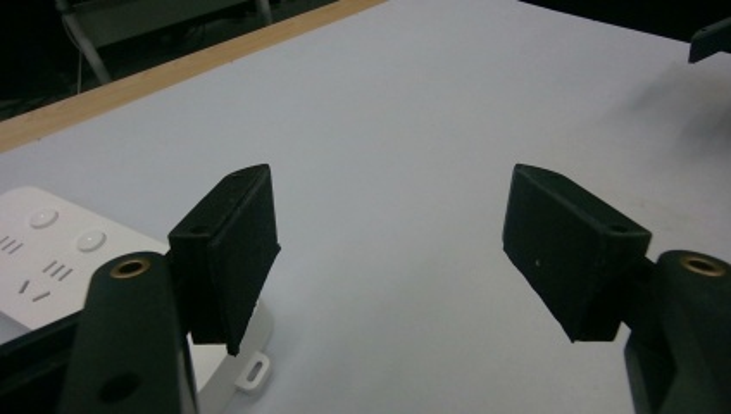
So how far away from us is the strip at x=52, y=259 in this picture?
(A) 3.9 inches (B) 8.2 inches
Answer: B
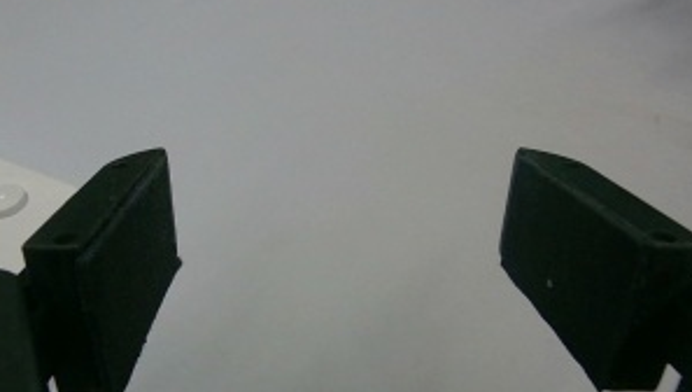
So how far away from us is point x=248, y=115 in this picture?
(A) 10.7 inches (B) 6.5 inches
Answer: A
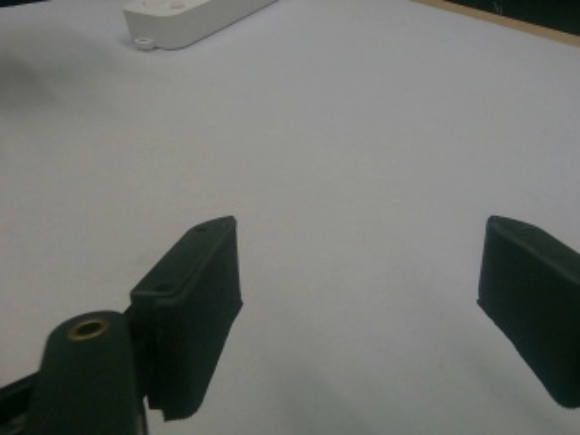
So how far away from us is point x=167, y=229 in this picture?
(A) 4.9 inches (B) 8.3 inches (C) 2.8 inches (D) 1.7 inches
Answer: B
